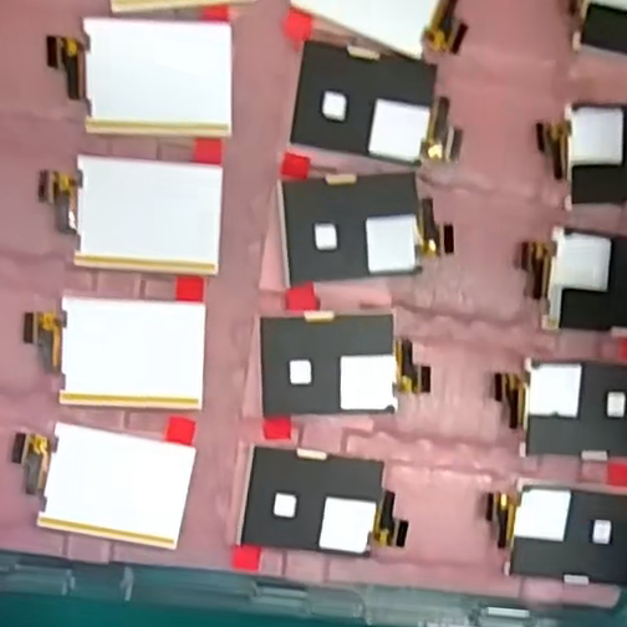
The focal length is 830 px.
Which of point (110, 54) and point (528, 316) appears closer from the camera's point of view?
point (110, 54)

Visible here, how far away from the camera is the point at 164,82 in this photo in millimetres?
272

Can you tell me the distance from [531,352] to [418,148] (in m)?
0.084

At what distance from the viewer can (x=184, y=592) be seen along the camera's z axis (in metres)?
0.286

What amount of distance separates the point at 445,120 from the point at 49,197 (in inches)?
5.29

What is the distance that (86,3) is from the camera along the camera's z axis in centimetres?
26.5

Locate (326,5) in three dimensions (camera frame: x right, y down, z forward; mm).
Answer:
(3, -100, 283)

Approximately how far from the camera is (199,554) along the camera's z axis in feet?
0.916

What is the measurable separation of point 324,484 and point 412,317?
0.067 m

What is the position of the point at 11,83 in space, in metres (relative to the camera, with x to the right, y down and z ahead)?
(-0.095, -0.072, 0.262)

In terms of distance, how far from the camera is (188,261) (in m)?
0.273

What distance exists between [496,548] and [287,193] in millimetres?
146

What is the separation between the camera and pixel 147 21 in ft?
0.888

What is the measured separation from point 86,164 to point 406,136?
4.18 inches

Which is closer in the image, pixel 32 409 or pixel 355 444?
pixel 32 409

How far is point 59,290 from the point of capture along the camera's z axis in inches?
10.57

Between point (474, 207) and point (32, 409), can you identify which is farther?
point (474, 207)

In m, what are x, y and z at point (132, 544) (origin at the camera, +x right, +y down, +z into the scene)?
(-0.062, 0.079, 0.274)

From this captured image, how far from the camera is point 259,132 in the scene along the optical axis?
0.282m

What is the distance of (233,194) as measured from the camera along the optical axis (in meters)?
0.280

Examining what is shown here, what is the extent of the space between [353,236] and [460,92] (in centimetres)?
6.1
